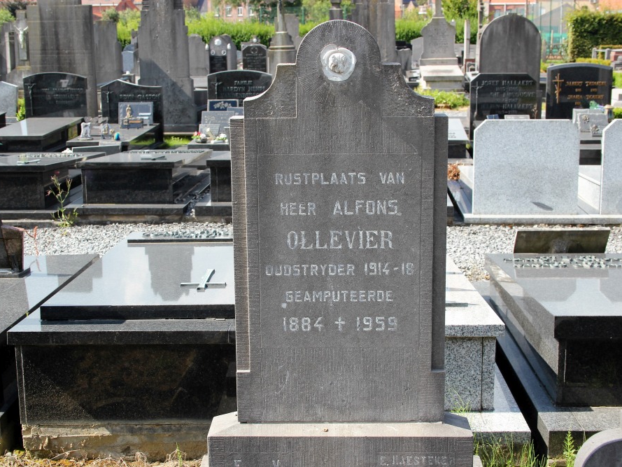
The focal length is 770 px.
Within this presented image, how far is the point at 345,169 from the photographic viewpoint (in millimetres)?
3051

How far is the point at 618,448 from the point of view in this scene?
2616mm

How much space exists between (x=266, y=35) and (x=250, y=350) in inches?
1772

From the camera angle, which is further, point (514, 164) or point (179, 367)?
point (514, 164)

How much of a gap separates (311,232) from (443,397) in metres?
0.88

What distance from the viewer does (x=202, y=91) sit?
19.4 m

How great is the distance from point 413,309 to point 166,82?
555 inches

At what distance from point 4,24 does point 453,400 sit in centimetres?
3151

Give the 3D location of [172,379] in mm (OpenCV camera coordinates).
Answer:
(-729, 769, 4074)

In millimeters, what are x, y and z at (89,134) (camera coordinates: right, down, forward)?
(-3387, -1522, 11880)

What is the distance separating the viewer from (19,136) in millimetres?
11154

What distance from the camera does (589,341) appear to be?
397 cm

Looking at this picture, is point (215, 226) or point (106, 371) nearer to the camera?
point (106, 371)

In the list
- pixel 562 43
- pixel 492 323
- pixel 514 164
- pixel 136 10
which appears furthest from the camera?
pixel 136 10

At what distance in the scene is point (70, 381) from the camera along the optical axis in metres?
4.06

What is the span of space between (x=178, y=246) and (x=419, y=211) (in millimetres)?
2812

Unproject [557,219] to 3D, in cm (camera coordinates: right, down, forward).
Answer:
(288, -16, 900)

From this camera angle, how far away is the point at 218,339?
3992 millimetres

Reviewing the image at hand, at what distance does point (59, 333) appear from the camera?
157 inches

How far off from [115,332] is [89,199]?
5804 mm

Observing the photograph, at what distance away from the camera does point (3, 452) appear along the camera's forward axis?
13.4 ft

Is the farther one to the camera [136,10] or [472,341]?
[136,10]

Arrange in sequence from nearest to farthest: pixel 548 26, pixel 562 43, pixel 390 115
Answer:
1. pixel 390 115
2. pixel 562 43
3. pixel 548 26
